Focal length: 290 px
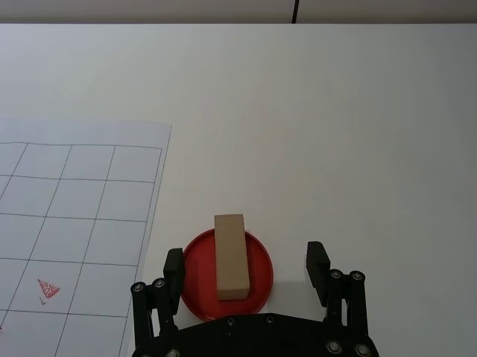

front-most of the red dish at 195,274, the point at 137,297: The point at 137,297
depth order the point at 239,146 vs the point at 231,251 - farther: The point at 239,146
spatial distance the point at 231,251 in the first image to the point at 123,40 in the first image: 10 inches
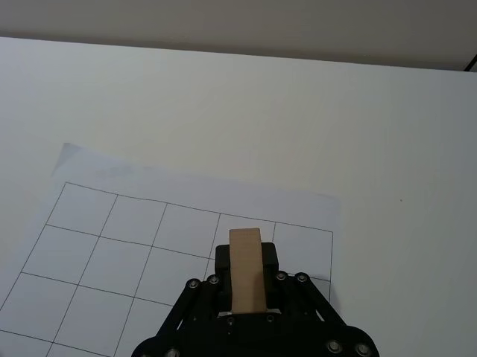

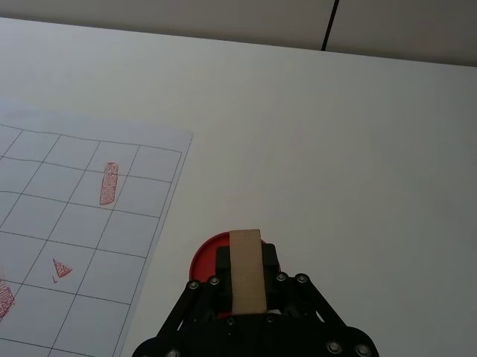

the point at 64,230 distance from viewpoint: 9 inches
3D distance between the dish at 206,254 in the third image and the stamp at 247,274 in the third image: 3 inches
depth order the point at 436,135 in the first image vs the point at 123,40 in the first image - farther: The point at 123,40 in the first image
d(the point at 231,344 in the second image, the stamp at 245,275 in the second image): 2 inches
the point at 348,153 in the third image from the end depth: 10 inches
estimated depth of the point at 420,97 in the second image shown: 10 inches
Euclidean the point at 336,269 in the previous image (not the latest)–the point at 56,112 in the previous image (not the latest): 10 inches
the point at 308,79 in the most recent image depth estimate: 13 inches
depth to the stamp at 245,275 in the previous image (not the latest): 6 inches
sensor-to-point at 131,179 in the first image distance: 10 inches
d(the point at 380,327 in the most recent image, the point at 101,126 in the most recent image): 12 inches
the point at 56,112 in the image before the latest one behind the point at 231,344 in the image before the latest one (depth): 6 inches
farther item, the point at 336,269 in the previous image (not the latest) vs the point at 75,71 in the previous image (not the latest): The point at 75,71 in the previous image (not the latest)
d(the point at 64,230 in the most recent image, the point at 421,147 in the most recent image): 13 inches
